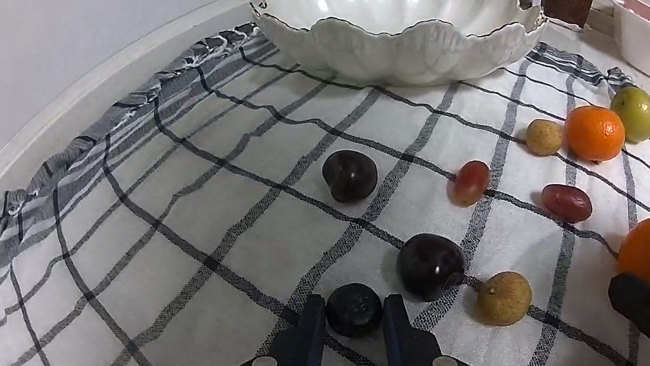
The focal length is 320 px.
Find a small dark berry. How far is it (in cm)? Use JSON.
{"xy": [353, 309], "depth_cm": 12.0}
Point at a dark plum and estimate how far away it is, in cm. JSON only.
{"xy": [430, 267], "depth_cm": 12.2}
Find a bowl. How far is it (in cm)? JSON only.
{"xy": [400, 38], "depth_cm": 17.5}
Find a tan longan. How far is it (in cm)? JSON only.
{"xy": [505, 298], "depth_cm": 11.3}
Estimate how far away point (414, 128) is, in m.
0.21
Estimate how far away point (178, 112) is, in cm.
25.4
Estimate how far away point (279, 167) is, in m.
0.19
